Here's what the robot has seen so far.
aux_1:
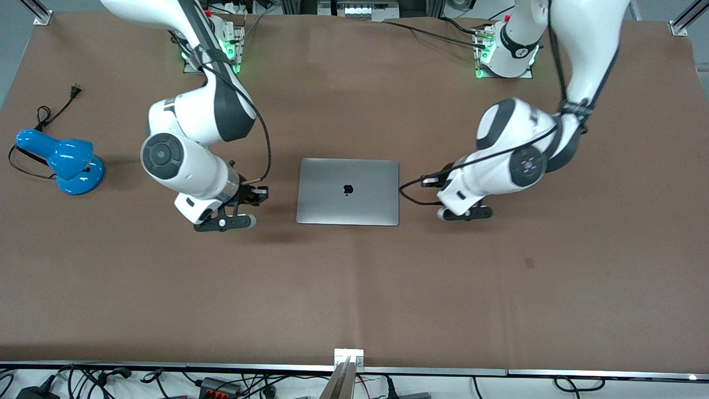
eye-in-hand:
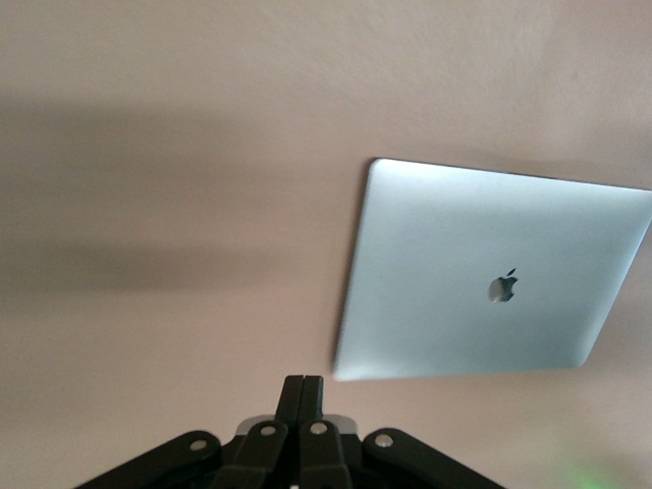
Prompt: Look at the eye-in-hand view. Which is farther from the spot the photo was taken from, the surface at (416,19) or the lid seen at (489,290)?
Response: The lid seen at (489,290)

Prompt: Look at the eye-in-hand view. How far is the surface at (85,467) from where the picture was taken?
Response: 0.356 m

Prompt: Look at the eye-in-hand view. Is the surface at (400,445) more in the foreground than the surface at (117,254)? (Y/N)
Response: Y

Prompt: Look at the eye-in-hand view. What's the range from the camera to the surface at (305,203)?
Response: 0.309 m

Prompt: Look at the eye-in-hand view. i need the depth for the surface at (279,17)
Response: 0.255 m

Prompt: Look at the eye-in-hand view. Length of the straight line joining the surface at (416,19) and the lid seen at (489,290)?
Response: 0.247 m

